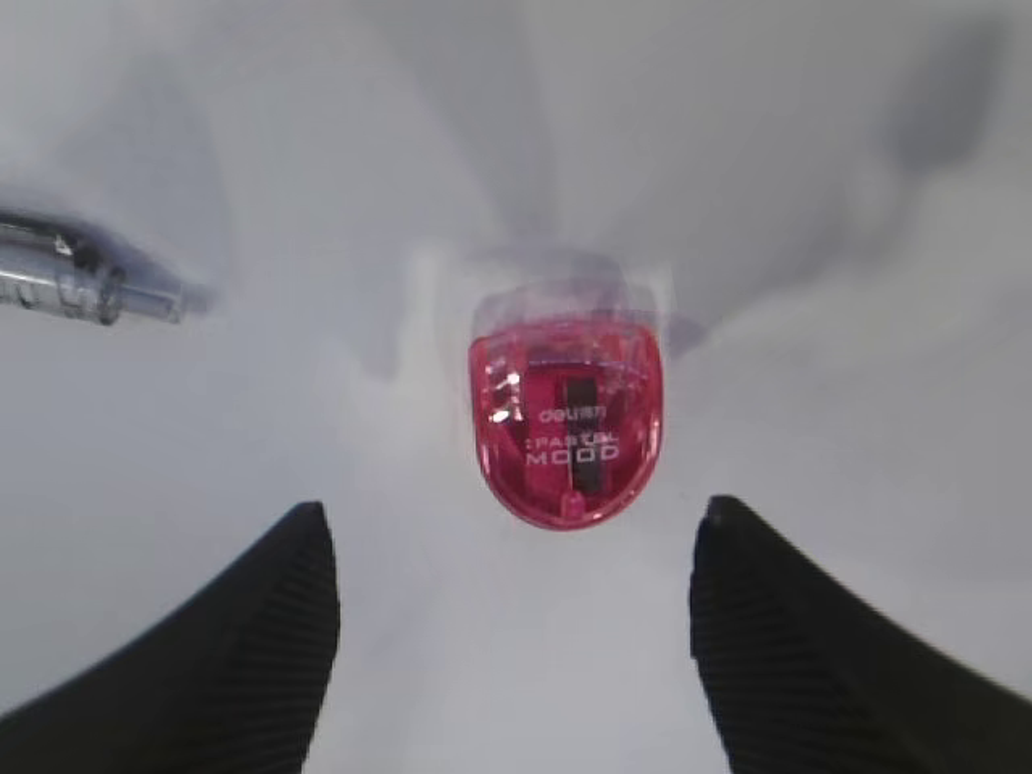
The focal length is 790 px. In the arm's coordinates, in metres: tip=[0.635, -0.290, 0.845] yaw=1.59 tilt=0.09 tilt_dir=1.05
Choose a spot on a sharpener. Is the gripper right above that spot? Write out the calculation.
Sharpener: at (568, 423)
Going straight down, the gripper lands at: (496, 422)
Gap right in the image ≈ 0.013 m
Gap up in the image ≈ 0.000 m
Image right, in the arm's axes = (cos(yaw), sin(yaw)) = (cos(1.59), sin(1.59)) = (-0.019, 1.000)
Image up, in the arm's axes = (-sin(yaw), cos(yaw)) = (-1.000, -0.019)
Move = gap right × image right + gap up × image up = 0.013 × (-0.019, 1.000) + 0.000 × (-1.000, -0.019) = (0.000, 0.013) m
Target = tip + move = (0.635, -0.290) + (0.000, 0.013) = (0.635, -0.277) m
Distance to move = √(0.000² + 0.013²) = 0.013 m
Lined up (within 0.02 m)? 0.013 < 0.02, so yes
